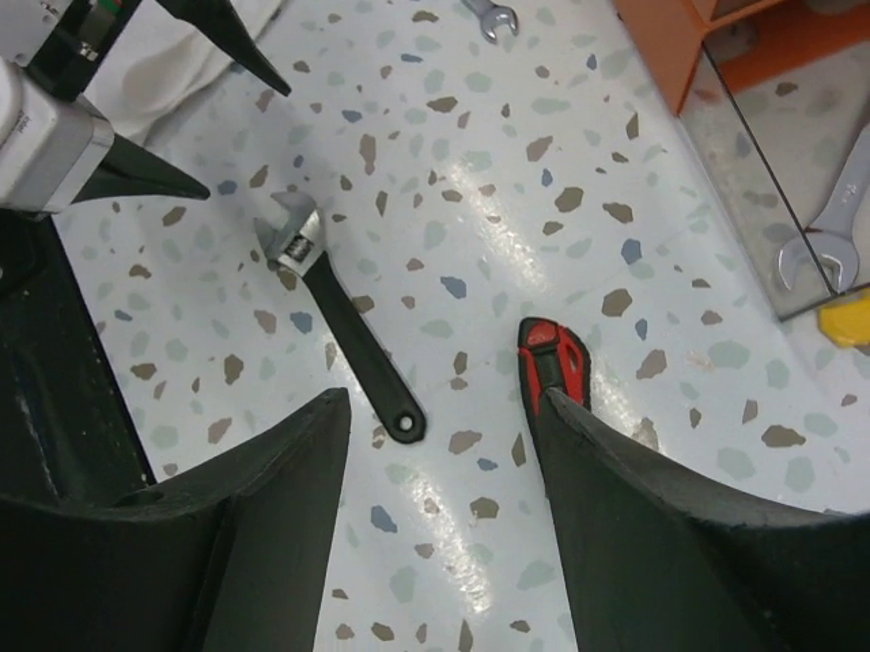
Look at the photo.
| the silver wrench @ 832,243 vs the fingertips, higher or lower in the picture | higher |
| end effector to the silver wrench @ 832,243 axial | 14.3 cm |
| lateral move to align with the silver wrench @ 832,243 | 21.4 cm to the right |
